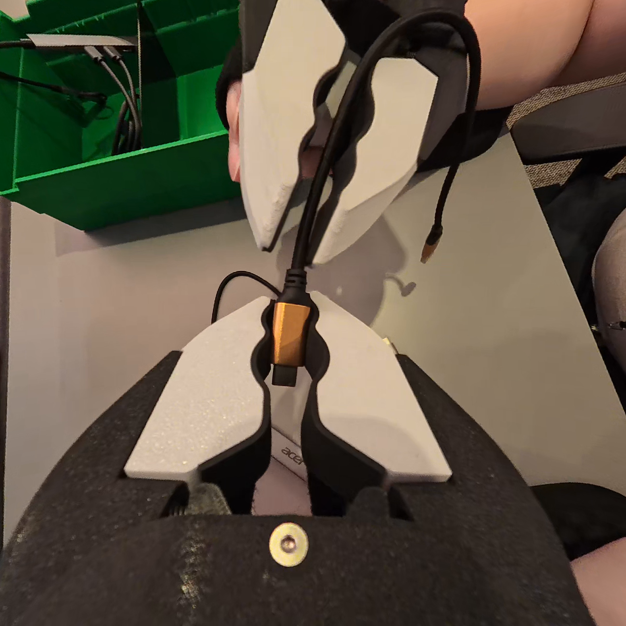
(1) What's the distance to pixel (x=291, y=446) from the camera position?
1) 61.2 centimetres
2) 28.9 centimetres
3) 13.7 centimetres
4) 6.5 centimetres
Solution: 2
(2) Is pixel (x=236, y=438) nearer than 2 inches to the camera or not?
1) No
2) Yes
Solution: 1
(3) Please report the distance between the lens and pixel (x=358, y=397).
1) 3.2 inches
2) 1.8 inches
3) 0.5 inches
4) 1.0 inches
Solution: 1
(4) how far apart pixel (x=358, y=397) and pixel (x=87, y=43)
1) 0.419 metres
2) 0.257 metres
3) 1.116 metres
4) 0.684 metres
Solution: 1
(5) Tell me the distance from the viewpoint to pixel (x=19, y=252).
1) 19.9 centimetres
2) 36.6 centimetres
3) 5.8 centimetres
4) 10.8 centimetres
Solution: 2
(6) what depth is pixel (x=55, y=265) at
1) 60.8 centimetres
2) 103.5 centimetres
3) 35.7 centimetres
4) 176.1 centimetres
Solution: 3
